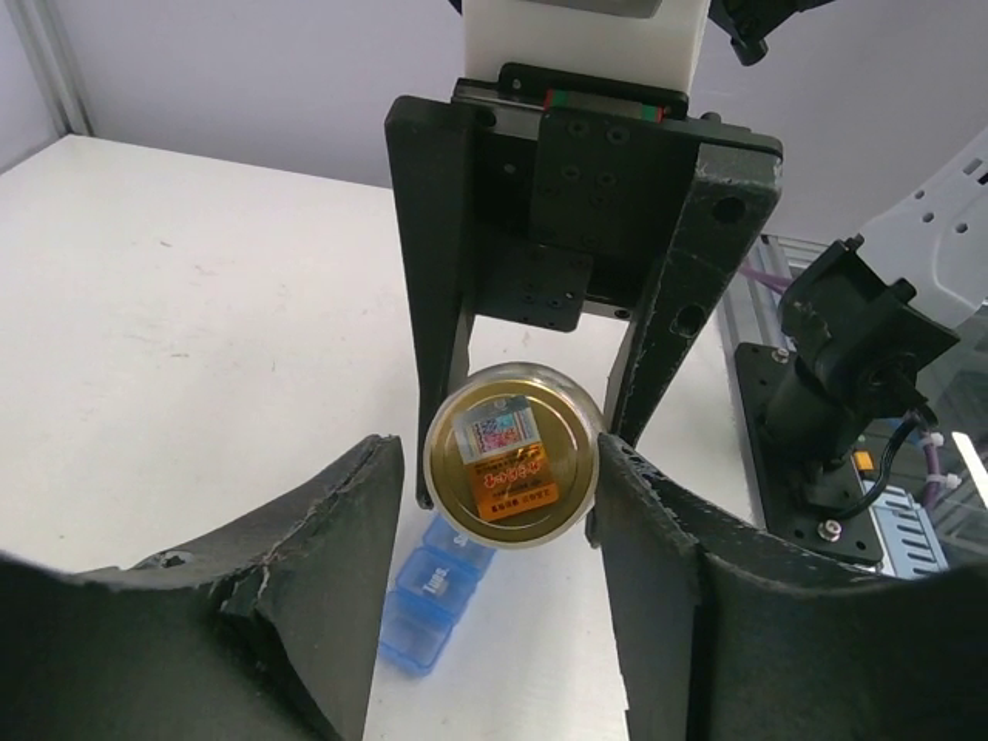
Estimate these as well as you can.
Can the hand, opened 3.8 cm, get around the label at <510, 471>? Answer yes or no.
Yes.
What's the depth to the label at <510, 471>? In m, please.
0.135 m.
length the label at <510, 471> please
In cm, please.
2.5 cm.
